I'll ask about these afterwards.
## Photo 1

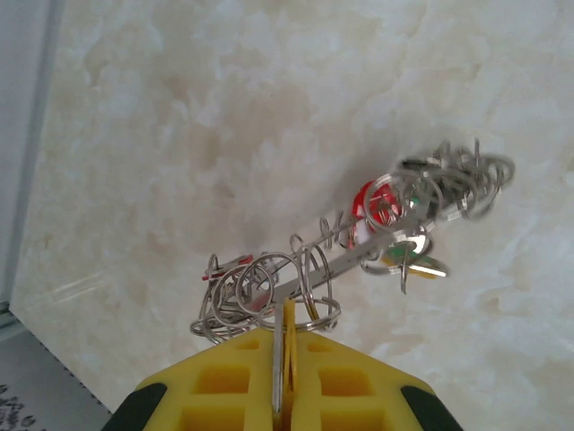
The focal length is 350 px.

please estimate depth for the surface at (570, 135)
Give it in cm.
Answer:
It's roughly 19.3 cm from the lens.
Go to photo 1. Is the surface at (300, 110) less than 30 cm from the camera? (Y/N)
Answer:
Y
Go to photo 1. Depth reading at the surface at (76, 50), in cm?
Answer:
33.7 cm from the camera.
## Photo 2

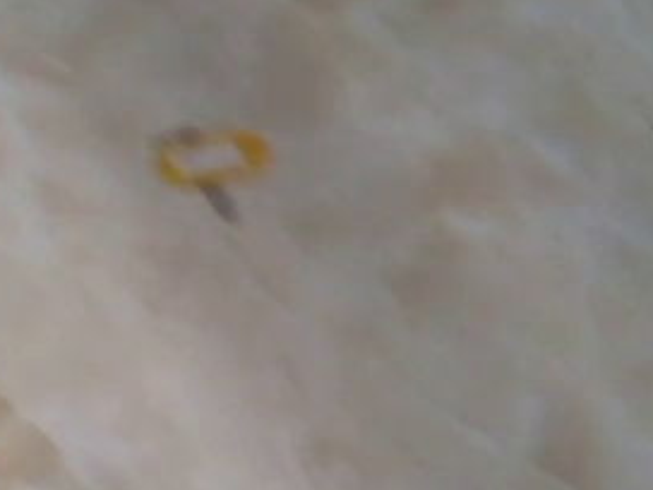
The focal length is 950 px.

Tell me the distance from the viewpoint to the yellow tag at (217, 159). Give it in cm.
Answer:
Roughly 40.4 cm.
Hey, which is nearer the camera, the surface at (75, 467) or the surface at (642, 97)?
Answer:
The surface at (75, 467), I think.
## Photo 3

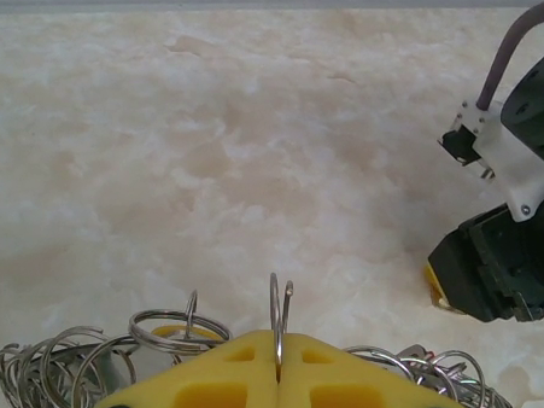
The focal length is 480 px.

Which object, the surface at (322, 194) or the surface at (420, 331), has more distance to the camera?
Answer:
The surface at (322, 194) is farther.
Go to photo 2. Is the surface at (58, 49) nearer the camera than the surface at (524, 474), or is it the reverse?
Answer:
Going with the surface at (524, 474).
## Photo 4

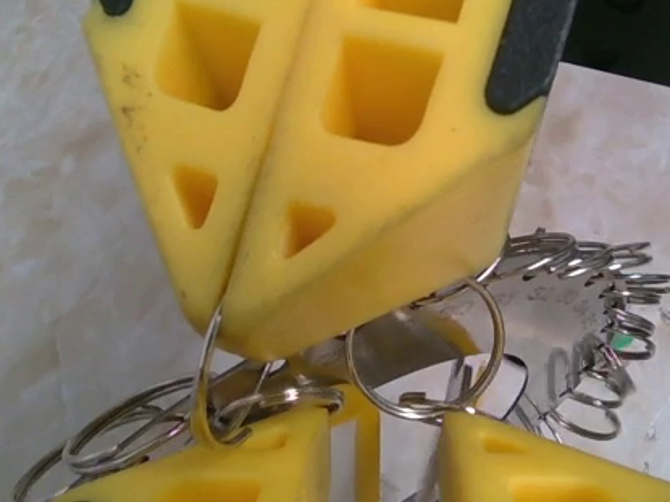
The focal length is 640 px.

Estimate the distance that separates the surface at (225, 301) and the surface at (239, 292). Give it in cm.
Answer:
About 0.2 cm apart.
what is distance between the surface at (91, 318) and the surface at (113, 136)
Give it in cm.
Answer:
About 14.1 cm apart.
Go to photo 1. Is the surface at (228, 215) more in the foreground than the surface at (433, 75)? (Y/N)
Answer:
N
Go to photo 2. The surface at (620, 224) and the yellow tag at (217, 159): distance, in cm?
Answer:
Somewhere around 16.9 cm.
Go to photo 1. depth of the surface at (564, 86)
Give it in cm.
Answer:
19.0 cm.
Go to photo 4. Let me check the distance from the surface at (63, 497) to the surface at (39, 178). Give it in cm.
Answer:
Somewhere around 42.9 cm.
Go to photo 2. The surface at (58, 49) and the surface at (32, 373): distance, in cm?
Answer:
Around 17.2 cm.
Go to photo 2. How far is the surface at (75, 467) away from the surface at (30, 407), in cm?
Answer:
Best guess: 2.9 cm.
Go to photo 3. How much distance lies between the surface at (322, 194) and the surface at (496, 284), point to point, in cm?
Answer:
It's about 15.3 cm.
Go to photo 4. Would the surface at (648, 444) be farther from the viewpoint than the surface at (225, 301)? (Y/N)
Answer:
Y
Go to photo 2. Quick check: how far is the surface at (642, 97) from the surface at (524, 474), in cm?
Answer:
Looks like 20.5 cm.
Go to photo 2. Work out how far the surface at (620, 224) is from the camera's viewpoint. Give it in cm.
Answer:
41.2 cm.
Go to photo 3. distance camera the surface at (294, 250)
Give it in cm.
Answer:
I'd estimate 35.6 cm.
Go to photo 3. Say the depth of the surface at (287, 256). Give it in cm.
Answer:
Around 35.2 cm.
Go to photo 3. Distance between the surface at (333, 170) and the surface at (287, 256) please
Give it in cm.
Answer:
Around 9.5 cm, point to point.
